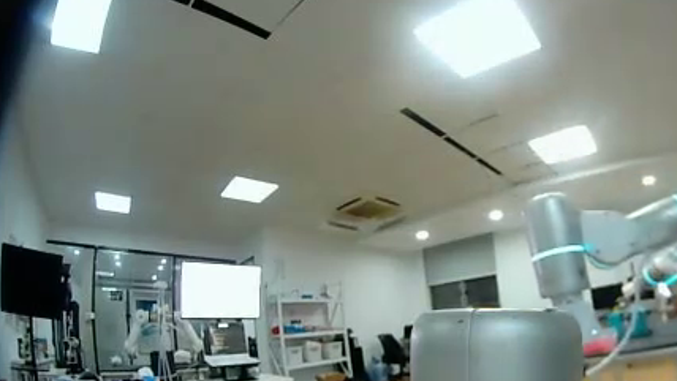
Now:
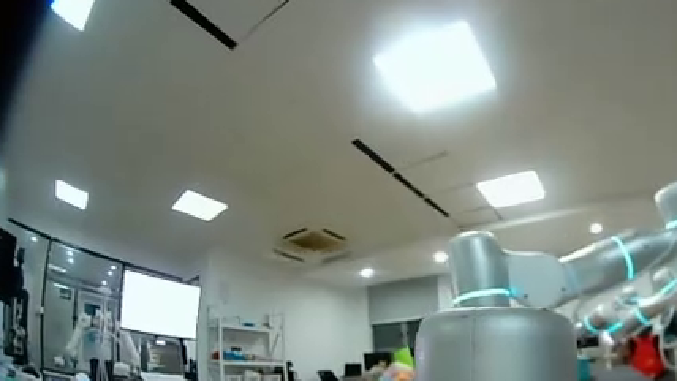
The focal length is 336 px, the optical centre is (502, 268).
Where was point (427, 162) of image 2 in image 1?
[478, 124]
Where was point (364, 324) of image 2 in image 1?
[422, 286]
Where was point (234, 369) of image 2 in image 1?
[295, 341]
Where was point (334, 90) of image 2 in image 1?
[377, 64]
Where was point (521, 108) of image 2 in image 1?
[567, 66]
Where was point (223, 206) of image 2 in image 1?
[274, 186]
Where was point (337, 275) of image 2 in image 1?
[393, 240]
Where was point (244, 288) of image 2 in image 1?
[300, 262]
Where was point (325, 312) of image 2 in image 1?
[383, 277]
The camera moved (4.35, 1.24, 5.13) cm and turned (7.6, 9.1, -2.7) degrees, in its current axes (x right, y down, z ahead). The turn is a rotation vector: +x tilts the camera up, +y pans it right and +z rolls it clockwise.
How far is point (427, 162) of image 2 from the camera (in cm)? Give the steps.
Match in image 1: (478, 124)
Lens distortion: too large to triangulate
Depth by eye ≈ 279.4 cm
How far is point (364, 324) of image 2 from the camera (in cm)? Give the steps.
Match in image 1: (422, 286)
Lens distortion: too large to triangulate
Depth by eye ≈ 578.7 cm
